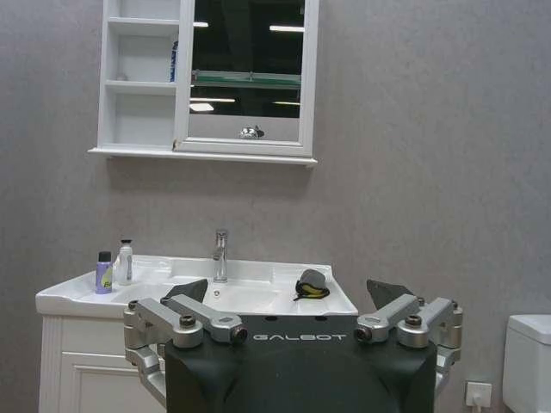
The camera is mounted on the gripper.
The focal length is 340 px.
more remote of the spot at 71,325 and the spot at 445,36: the spot at 445,36
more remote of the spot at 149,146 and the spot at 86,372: the spot at 149,146
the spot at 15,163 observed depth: 1.287 metres
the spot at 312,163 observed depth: 1.156 metres
